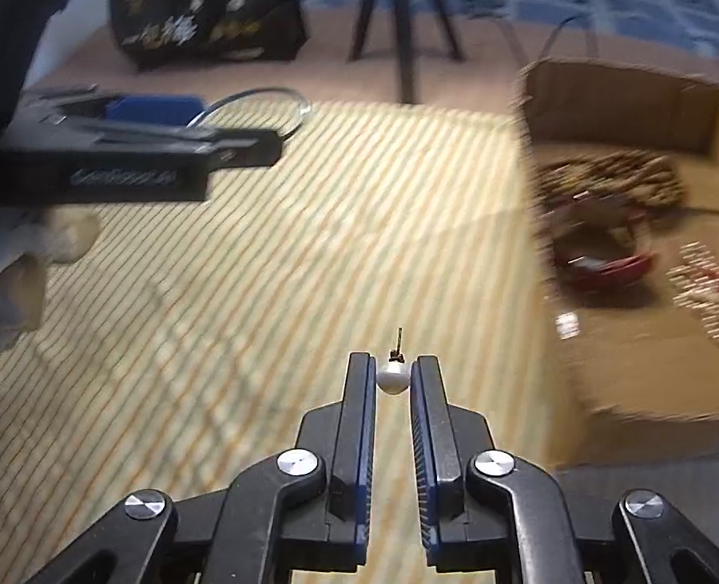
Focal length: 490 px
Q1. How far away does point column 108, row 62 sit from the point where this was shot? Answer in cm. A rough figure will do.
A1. 56 cm

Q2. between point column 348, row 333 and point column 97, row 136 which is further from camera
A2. Point column 348, row 333

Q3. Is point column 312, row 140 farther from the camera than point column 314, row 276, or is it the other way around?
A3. Point column 312, row 140

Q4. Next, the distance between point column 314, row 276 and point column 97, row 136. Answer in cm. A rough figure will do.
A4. 15 cm

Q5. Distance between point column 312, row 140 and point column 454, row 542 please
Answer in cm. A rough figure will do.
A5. 34 cm

